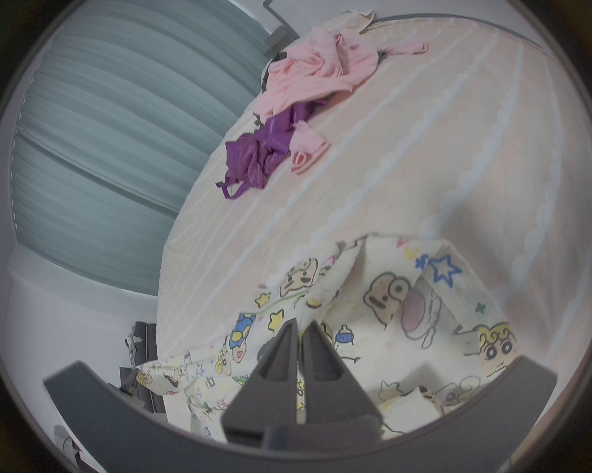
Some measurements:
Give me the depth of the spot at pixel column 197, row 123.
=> 0.958 m
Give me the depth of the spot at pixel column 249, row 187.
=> 0.327 m
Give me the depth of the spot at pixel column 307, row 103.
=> 0.248 m
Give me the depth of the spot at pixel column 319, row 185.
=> 0.203 m
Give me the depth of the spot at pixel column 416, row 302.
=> 0.095 m
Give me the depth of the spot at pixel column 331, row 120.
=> 0.233 m
